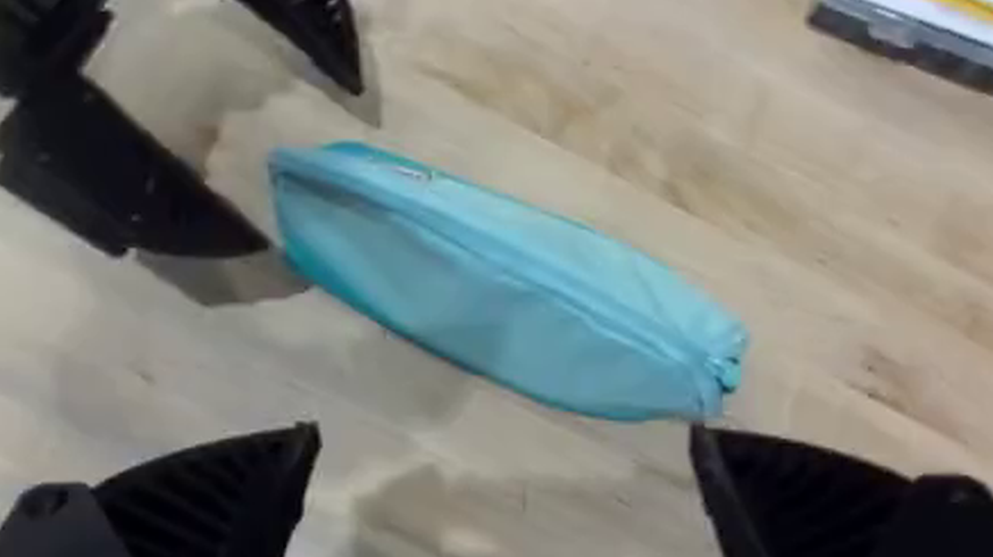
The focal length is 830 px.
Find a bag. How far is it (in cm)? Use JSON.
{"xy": [494, 280], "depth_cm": 36.0}
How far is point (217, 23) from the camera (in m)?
0.45
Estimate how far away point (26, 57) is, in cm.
29.1
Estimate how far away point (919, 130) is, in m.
0.48
